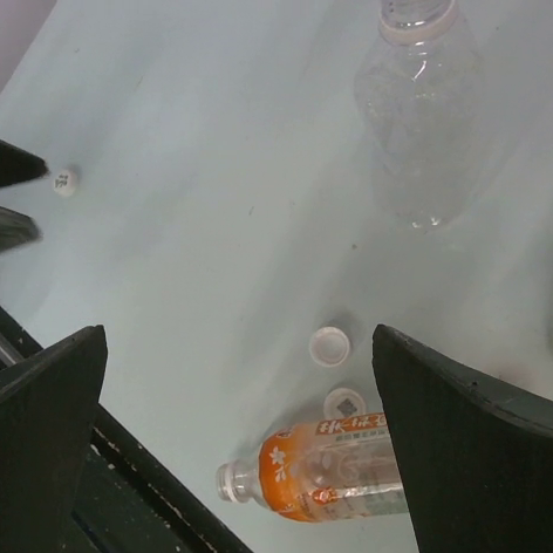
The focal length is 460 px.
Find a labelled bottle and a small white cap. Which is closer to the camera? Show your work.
Labelled bottle: pixel (328, 469), depth ≈ 28.9 cm
Small white cap: pixel (328, 342), depth ≈ 36.6 cm
Comparison: 28.9 < 36.6
Closer to the camera: labelled bottle
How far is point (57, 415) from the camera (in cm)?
11.1
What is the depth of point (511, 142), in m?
0.35
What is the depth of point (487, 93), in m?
0.36
